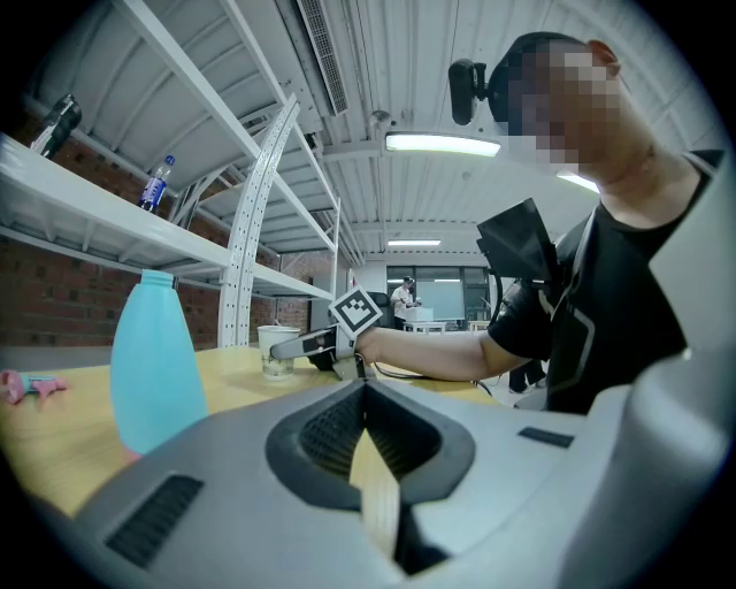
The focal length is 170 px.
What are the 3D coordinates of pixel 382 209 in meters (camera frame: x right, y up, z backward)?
(0.283, 1.577, -3.022)

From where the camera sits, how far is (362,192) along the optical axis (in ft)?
8.69

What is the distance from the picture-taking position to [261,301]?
1.41 meters

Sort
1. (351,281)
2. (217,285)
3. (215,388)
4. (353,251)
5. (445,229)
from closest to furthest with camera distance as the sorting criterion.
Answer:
(215,388) → (217,285) → (351,281) → (445,229) → (353,251)

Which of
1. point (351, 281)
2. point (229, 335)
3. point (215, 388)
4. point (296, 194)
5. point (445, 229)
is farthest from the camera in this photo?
point (445, 229)

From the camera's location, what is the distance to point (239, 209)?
45.1 cm

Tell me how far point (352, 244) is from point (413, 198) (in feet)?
5.60

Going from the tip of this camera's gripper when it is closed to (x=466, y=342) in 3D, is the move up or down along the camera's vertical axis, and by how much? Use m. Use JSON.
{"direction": "down", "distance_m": 0.035}

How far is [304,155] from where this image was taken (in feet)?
2.93

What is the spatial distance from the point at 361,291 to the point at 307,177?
1259 millimetres

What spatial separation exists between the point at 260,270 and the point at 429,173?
8.636 ft

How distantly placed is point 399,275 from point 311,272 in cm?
268.5

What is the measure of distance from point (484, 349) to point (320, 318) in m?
2.18

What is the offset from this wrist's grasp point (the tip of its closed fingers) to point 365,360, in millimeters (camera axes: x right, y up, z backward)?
(-11, -60, -178)

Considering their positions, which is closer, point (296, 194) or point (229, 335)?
point (229, 335)

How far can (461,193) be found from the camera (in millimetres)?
2485

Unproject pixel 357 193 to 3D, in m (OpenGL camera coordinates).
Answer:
(-0.169, 1.703, -2.678)

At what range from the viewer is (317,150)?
1455 mm

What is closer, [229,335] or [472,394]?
[472,394]

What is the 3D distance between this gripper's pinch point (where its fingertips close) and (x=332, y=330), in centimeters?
18.4

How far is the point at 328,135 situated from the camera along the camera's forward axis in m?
1.56

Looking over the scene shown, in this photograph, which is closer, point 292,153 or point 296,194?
point 292,153

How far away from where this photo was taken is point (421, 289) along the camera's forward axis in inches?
175.78

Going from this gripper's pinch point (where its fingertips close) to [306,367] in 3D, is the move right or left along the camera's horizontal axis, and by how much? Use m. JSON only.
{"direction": "left", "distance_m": 0.140}

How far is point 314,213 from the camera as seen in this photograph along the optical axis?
2592 millimetres

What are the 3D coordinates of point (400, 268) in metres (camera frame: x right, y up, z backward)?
(0.904, 0.705, -4.576)

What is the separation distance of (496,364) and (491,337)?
49mm
